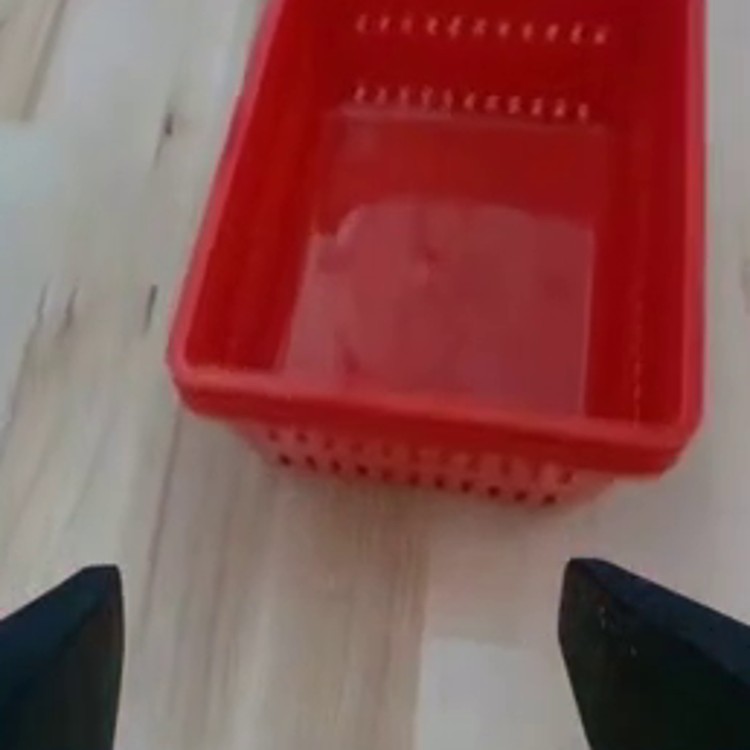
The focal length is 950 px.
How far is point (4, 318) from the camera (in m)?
0.312
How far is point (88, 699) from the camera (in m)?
0.090
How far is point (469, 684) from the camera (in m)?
0.245
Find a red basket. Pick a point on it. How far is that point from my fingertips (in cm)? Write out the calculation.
Where the fingertips would meet: at (340, 607), depth: about 11.0 cm
Red basket: at (440, 315), depth: about 28.6 cm
Forward = object depth - fingertip depth = 28.6 - 11.0 = 17.6 cm
Right of the fingertips: about 4.7 cm
Down from the fingertips: about -5.8 cm
Total distance = sqrt(forward^2 + right^2 + down^2) = sqrt(17.6^2 + 4.7^2 + (-5.8)^2) = 19.1 cm
